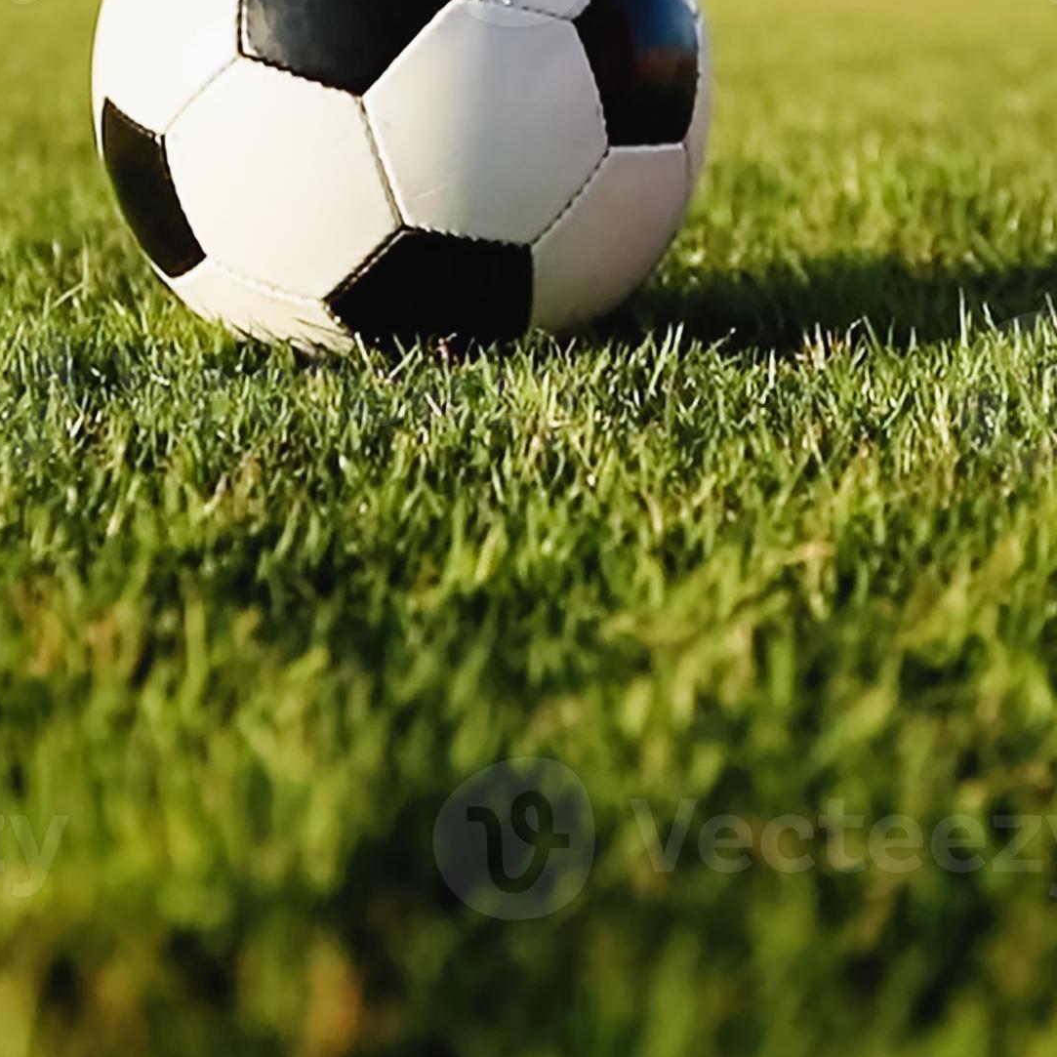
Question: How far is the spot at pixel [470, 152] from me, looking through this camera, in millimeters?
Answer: 997mm or so.

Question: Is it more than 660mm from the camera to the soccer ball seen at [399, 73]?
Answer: Yes

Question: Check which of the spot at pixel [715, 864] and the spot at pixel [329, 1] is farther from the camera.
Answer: Farther: the spot at pixel [329, 1]

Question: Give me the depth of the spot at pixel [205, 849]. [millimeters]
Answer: Estimated at 578mm.

